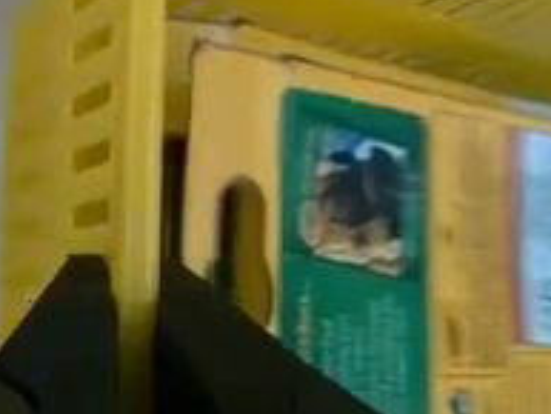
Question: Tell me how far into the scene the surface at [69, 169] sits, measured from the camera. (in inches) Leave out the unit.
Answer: 4.5

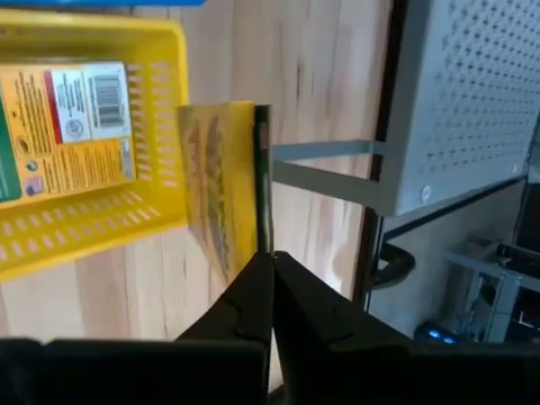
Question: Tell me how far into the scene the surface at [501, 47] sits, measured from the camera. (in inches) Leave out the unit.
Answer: 9.7

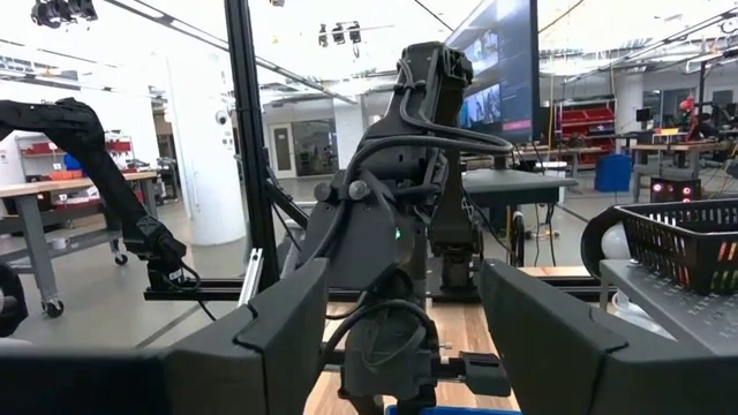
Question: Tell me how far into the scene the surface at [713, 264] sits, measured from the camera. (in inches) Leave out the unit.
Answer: 11.2

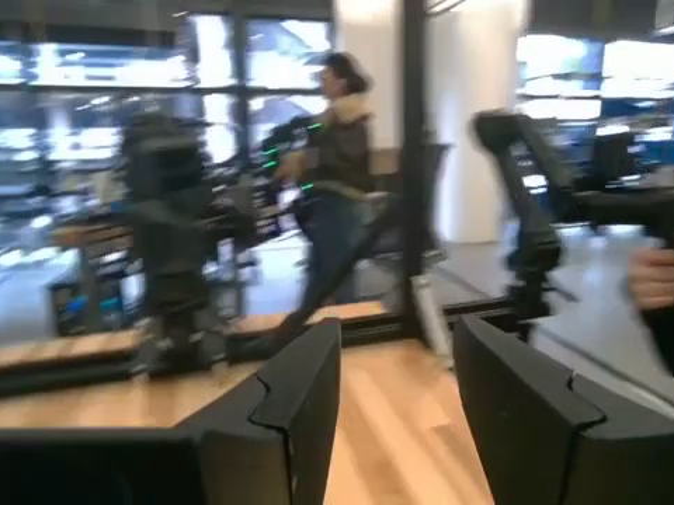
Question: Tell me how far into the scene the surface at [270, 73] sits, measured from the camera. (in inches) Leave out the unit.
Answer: 155.9

